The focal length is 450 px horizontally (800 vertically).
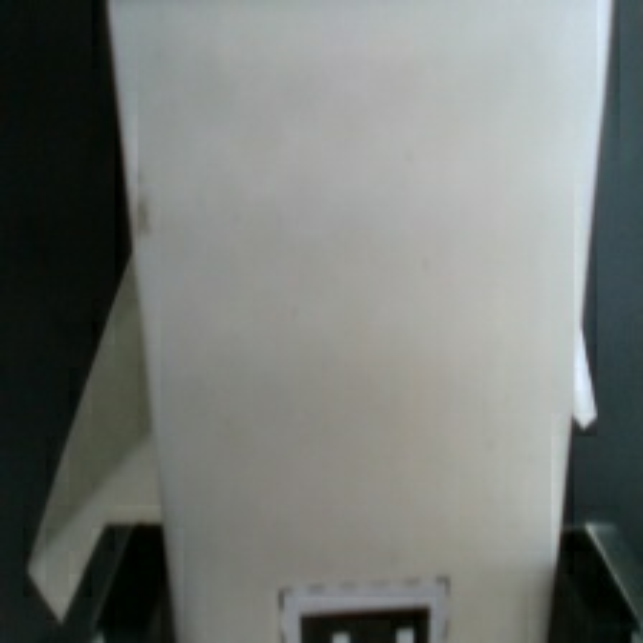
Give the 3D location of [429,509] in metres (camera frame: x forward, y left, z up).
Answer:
(0.068, -0.015, -0.016)

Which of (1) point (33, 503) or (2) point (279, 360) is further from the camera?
(1) point (33, 503)

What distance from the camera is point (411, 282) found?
0.06 metres

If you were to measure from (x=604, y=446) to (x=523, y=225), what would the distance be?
0.30 meters

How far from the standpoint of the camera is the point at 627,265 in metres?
0.28

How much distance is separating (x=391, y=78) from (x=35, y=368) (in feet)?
0.74

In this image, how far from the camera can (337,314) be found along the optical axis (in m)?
0.06

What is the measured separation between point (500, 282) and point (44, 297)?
0.720 ft

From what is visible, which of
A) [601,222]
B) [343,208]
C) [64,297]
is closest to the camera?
[343,208]

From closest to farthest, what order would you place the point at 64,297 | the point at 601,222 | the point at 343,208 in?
the point at 343,208
the point at 64,297
the point at 601,222

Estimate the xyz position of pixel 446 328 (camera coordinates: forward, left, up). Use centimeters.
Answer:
(6.3, -1.7, -0.1)

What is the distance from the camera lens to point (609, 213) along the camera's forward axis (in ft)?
0.87

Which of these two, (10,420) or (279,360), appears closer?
(279,360)

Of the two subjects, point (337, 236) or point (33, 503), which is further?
point (33, 503)

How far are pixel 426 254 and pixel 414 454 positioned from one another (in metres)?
0.02

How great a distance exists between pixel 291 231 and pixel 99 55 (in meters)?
0.18

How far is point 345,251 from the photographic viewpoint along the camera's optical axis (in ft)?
0.20

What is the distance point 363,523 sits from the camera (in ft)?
0.22

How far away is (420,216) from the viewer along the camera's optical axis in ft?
0.20

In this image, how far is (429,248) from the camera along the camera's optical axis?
0.06 metres

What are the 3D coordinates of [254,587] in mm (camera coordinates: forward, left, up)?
(69, 11, -23)

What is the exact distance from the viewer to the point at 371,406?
6.5 cm
